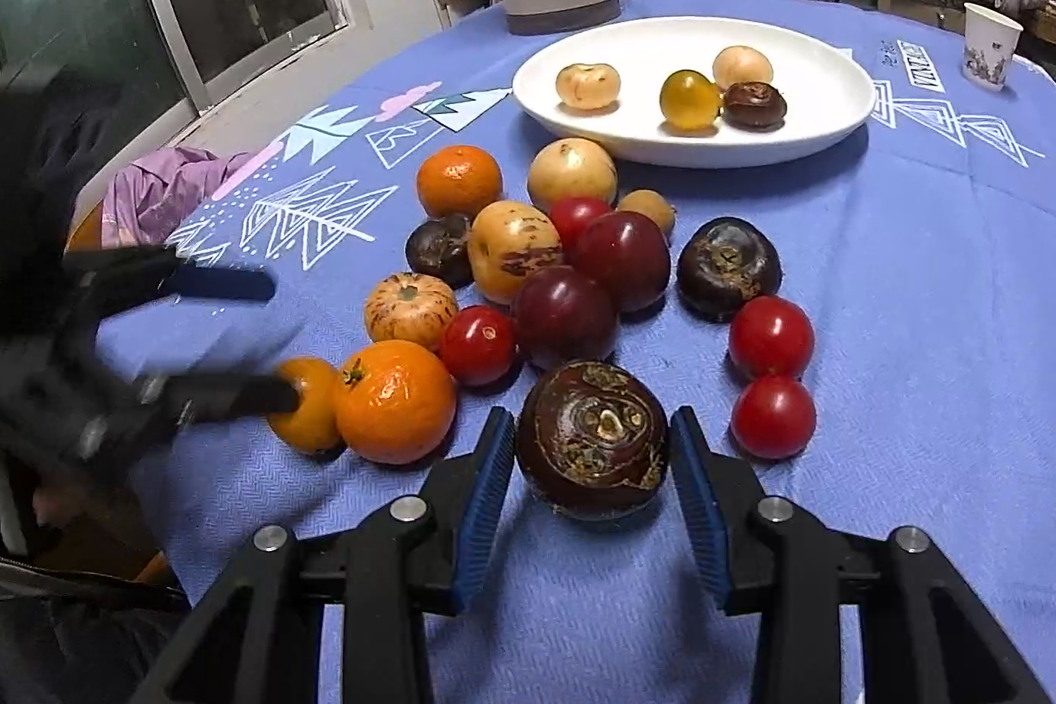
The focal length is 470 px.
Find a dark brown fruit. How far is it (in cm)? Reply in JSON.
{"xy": [590, 430], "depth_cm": 11.0}
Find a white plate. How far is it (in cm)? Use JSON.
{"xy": [828, 92], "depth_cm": 29.2}
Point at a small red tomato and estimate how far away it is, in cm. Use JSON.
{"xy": [773, 413], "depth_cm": 13.4}
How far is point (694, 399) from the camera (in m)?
0.164
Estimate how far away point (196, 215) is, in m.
0.345
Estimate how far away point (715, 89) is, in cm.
25.6
